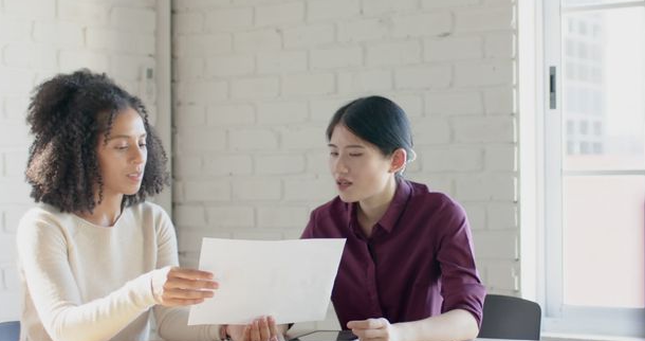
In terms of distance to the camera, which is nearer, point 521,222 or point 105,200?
point 105,200

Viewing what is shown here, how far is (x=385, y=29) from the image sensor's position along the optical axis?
11.9ft

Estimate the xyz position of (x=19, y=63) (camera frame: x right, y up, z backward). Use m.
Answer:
(-1.02, 0.36, -3.71)

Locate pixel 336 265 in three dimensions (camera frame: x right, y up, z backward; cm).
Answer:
(3, -19, -215)

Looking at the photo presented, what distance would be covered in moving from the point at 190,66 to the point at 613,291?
1795 millimetres

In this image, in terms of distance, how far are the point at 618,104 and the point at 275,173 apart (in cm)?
125

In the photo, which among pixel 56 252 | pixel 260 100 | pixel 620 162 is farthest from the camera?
pixel 260 100

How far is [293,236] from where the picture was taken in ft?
12.6

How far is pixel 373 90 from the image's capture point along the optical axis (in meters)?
3.65

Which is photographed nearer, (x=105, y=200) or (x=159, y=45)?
(x=105, y=200)

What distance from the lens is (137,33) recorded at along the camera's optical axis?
4065 millimetres

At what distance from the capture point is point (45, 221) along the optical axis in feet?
7.74

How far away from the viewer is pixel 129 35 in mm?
4037

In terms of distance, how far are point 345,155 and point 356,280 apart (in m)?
0.30

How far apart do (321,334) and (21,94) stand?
5.66 ft

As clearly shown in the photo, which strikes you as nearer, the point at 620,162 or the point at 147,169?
the point at 147,169

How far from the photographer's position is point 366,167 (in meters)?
2.53

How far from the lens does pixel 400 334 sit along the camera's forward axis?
224 centimetres

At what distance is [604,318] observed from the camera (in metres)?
3.31

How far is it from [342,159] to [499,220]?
100 centimetres

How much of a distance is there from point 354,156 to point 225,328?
1.68 feet

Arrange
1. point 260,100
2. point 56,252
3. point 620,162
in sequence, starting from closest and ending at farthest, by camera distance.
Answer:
point 56,252 → point 620,162 → point 260,100

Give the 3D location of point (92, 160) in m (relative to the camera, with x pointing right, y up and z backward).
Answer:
(-0.52, 0.02, -2.47)
